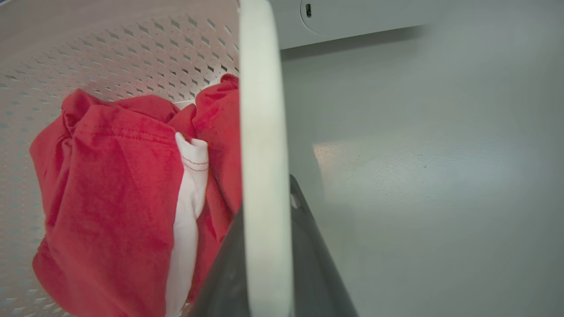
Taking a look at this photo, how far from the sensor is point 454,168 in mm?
164

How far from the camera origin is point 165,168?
0.167 meters

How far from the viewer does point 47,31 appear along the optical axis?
142mm

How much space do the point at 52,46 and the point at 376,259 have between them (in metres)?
0.296

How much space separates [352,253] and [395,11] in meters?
0.200

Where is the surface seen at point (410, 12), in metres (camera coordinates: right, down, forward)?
(0.105, -0.132, 0.171)

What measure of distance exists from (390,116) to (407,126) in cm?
1.5

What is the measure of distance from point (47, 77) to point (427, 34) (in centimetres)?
32.1

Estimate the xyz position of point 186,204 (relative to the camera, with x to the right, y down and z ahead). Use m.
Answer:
(-0.072, 0.021, 0.166)

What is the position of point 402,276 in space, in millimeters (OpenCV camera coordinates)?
(92, 77, 165)

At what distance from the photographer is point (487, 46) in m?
0.162

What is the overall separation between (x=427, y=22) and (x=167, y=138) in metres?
0.228

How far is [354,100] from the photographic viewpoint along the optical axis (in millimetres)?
183

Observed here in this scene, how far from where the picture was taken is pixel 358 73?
18.4cm

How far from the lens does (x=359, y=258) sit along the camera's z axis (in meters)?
0.174

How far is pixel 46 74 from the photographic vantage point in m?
0.174

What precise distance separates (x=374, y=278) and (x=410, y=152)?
0.339ft

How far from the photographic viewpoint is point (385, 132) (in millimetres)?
176
